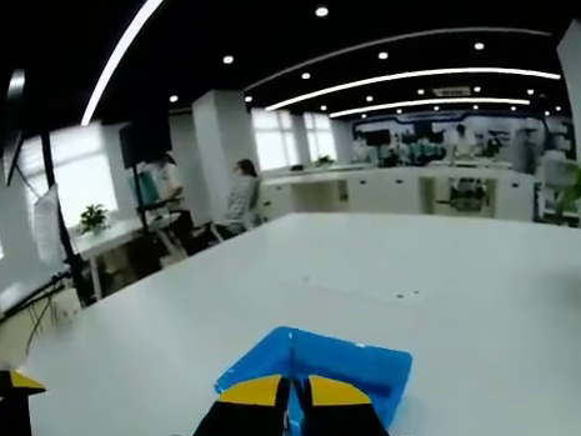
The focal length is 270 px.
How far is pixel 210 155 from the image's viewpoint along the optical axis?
4.425m

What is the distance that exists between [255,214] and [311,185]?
4.886 ft

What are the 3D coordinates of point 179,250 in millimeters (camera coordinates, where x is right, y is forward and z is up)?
(-1091, 2417, -300)

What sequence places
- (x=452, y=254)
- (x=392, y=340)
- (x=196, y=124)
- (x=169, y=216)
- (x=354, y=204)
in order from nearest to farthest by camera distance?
(x=392, y=340) → (x=452, y=254) → (x=169, y=216) → (x=354, y=204) → (x=196, y=124)

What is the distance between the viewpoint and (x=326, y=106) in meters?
5.990

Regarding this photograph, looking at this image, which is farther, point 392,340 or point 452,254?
point 452,254

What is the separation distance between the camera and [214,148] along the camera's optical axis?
4.315 m

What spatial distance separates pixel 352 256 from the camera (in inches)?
24.63

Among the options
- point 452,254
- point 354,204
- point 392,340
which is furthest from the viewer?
point 354,204

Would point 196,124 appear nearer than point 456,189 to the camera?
No

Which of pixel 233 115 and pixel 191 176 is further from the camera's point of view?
pixel 191 176

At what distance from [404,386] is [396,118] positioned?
6160mm

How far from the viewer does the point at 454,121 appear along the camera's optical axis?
15.242 feet

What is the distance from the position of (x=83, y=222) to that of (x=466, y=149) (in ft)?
20.641

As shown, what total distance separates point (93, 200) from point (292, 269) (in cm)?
463.0

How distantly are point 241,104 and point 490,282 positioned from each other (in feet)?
15.749

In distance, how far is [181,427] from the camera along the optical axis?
20.7 centimetres

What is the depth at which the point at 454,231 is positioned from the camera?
0.664 m

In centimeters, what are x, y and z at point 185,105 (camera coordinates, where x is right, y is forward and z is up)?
(-202.6, 455.7, 224.5)

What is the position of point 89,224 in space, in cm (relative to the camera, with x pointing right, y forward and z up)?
(-242.1, 251.6, 0.2)

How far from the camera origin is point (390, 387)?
0.739ft

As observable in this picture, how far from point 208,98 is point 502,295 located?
4.682 meters

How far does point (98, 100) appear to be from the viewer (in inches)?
113.40
